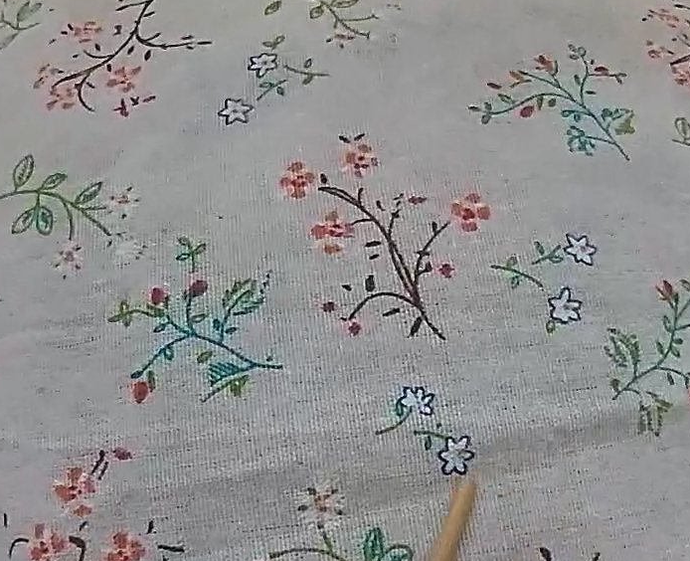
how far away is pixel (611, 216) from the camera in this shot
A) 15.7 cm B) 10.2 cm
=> A
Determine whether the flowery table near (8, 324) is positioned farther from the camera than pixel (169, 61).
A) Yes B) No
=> B
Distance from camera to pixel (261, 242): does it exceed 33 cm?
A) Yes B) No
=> B
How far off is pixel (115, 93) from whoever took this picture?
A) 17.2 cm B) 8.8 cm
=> A
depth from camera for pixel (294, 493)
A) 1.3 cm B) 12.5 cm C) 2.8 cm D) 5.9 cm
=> B
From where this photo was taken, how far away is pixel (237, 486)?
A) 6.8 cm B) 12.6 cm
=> B
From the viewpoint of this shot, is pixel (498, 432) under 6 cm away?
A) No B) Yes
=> A
